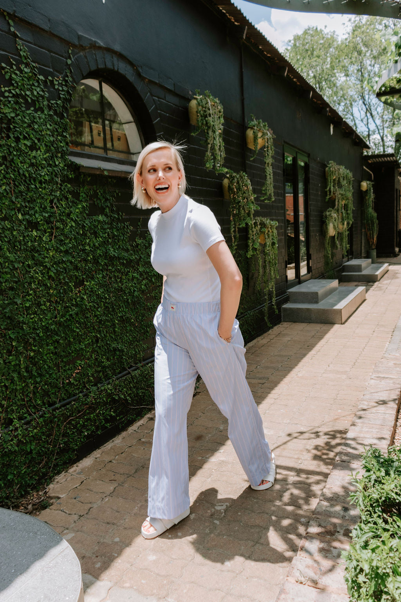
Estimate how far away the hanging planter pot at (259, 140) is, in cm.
650.4
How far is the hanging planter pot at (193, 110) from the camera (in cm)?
484.8
